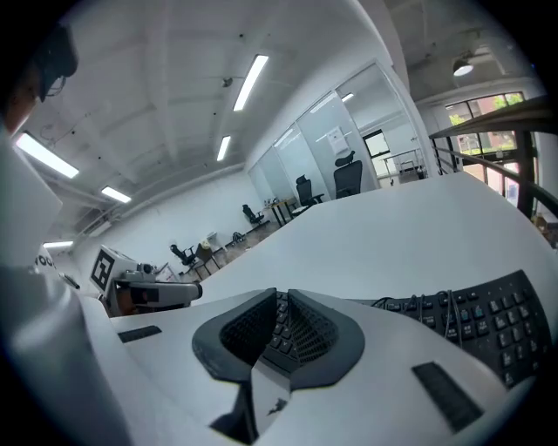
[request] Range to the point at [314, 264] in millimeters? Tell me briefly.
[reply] Around 350 millimetres.
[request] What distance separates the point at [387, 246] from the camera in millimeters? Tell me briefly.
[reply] Its depth is about 259 millimetres.
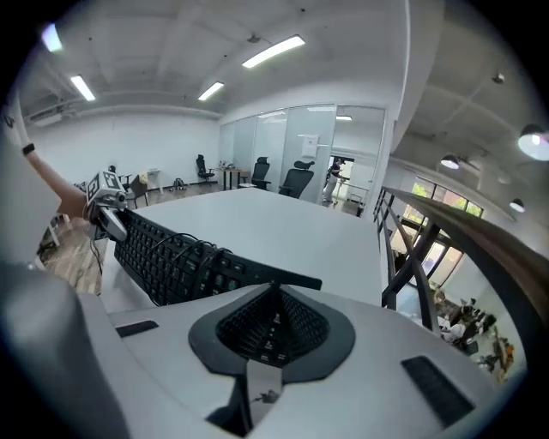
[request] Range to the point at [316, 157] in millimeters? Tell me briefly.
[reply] Around 2412 millimetres.
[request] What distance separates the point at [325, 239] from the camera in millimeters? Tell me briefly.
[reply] Its depth is about 448 millimetres.
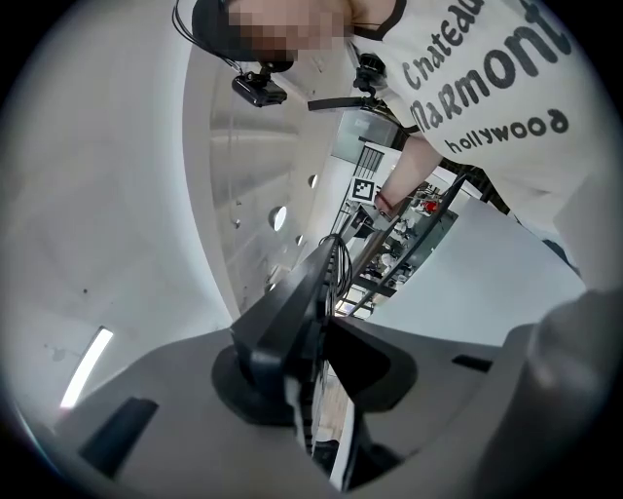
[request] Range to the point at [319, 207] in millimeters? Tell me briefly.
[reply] Around 6323 millimetres.
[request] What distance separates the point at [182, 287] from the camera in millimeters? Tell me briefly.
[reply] Its depth is about 2185 millimetres.
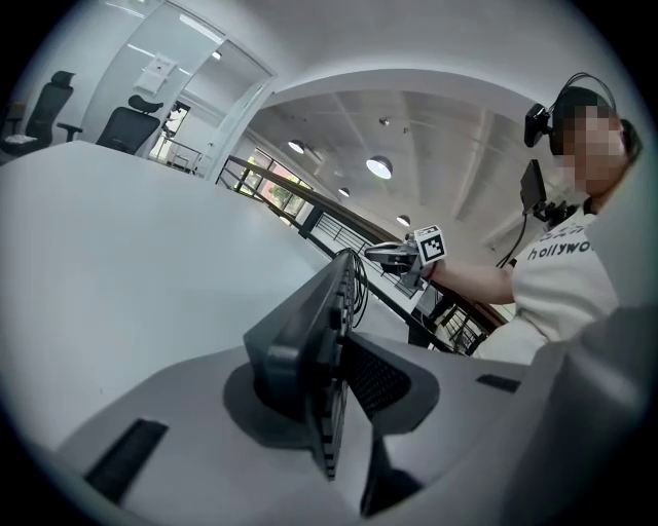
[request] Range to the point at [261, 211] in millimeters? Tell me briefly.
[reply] Around 728 millimetres.
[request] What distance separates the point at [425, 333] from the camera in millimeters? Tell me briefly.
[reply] Its depth is about 544 millimetres.
